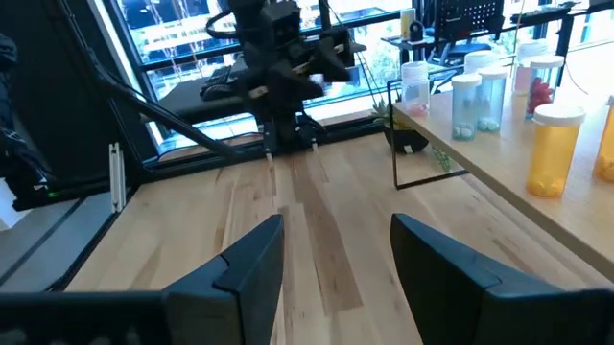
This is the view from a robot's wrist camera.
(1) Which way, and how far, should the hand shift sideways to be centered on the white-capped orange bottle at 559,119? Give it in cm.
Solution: right: 14.1
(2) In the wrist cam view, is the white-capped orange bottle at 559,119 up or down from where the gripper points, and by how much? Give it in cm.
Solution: up: 2.0
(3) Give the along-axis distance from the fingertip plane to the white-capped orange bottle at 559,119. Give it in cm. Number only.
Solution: 9.3
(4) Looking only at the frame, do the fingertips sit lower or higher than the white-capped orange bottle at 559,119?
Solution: lower
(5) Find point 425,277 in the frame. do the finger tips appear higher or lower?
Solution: higher
